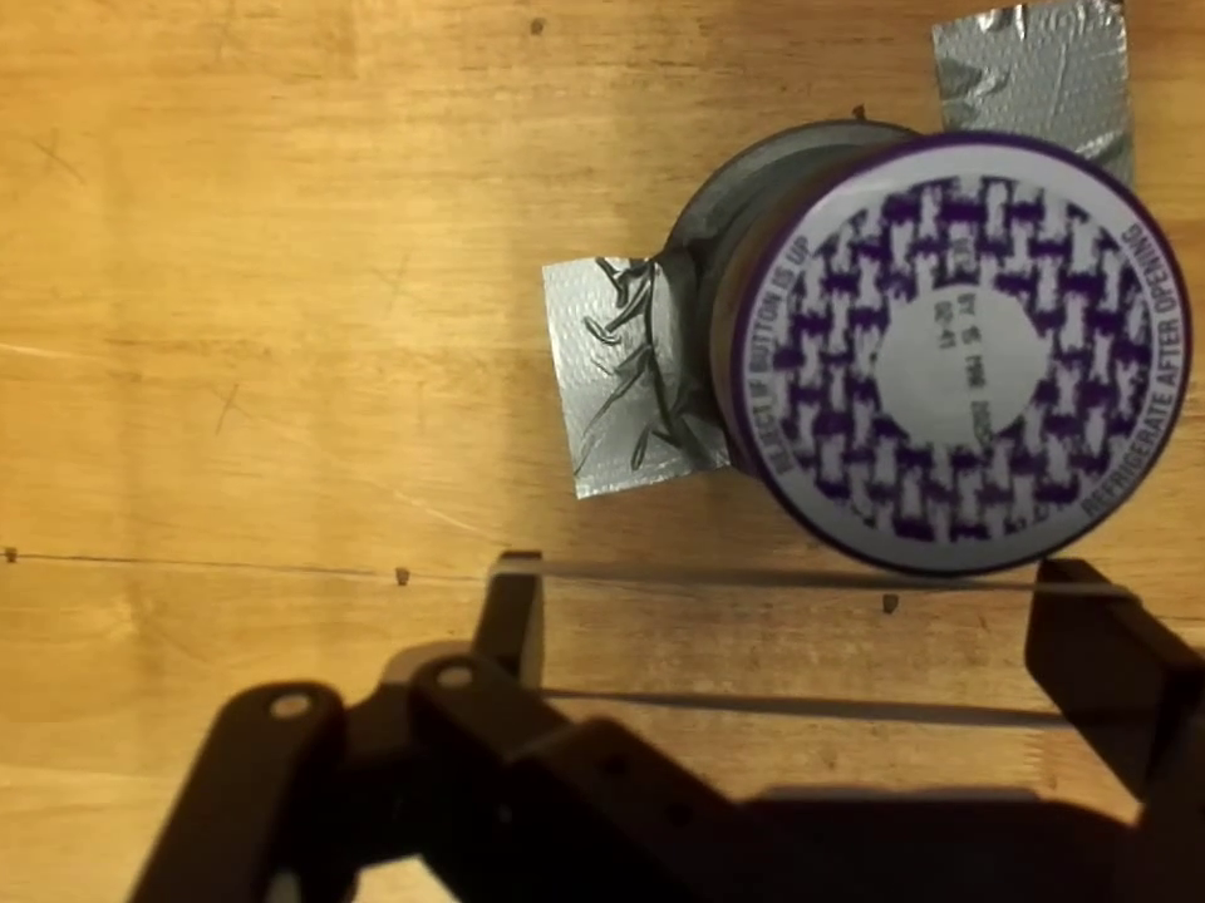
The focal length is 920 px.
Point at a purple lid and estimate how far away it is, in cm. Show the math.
Pixel: (967, 324)
Endpoints: (777, 496), (1149, 217)
Span in the image = sqrt((1149 - 777)**2 + (496 - 217)**2) = 465 px
True span ~ 6.4 cm
Distance = focal length * true span / span in the image = 920 * 6.4 / 465 = 12.7 cm
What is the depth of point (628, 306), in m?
0.271
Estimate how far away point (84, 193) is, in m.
0.280
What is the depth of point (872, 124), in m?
0.253
